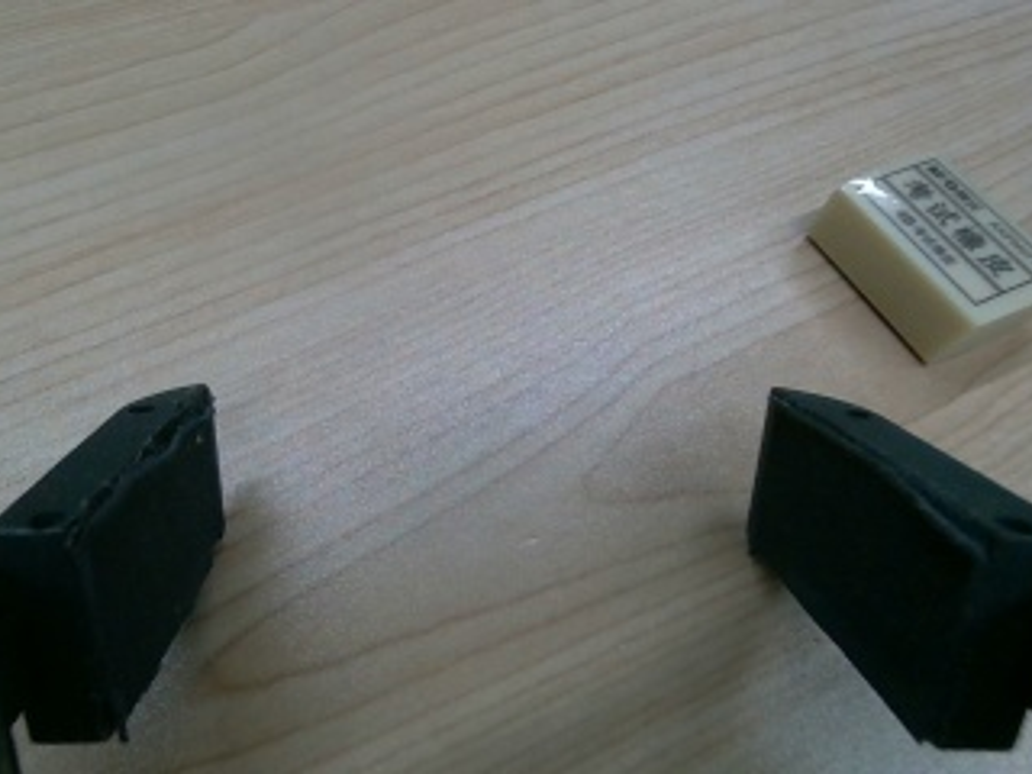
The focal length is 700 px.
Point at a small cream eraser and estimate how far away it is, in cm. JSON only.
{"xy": [949, 269], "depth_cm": 10.8}
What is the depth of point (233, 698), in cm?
9.2
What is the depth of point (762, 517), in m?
0.094
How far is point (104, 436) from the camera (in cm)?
7.6
